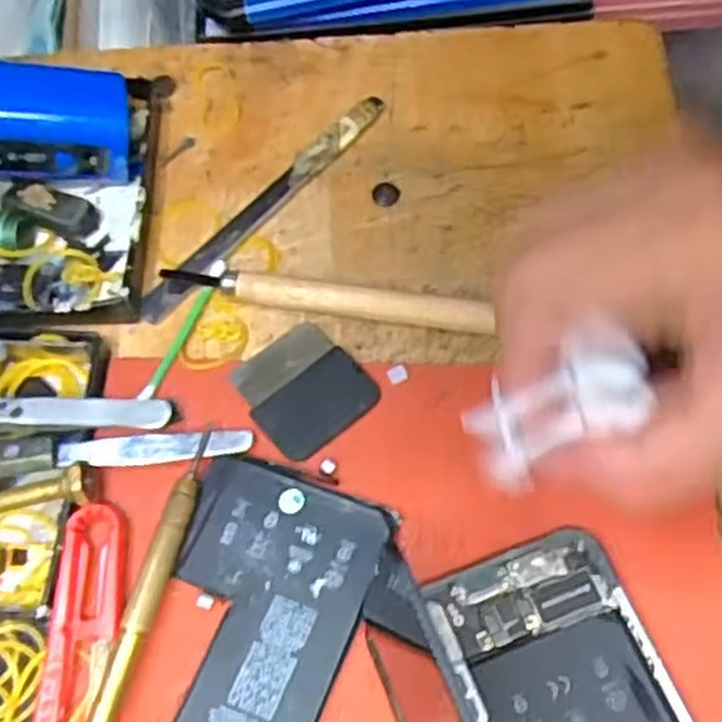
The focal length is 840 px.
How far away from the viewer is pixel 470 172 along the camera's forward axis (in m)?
0.333

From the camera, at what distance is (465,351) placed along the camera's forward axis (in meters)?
0.299

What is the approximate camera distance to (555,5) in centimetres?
38.0

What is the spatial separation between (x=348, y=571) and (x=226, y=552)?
0.127ft

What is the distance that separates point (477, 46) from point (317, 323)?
14.4 cm

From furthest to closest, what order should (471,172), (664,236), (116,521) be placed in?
(471,172) → (116,521) → (664,236)

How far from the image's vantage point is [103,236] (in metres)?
0.323

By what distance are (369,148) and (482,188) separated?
4.7 cm

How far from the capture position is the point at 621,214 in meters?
0.213

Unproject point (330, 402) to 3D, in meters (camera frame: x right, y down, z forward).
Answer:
(-0.010, 0.014, 0.284)

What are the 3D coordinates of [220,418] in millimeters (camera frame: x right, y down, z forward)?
(-47, 20, 283)

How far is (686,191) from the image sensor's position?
0.659 ft

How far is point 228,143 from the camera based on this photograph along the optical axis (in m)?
0.342

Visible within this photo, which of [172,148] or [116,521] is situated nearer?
[116,521]

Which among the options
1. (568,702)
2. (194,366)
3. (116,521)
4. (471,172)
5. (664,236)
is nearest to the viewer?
(664,236)

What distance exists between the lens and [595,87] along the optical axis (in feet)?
1.141

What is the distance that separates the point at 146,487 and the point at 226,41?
0.206 m

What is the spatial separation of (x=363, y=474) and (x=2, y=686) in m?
0.127

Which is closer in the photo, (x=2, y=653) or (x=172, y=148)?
(x=2, y=653)

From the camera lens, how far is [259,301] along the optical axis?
30.6 centimetres

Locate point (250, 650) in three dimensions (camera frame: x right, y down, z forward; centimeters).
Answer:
(-3.3, 8.6, 24.5)

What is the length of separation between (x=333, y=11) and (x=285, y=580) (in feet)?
0.799

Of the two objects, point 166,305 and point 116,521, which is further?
point 166,305
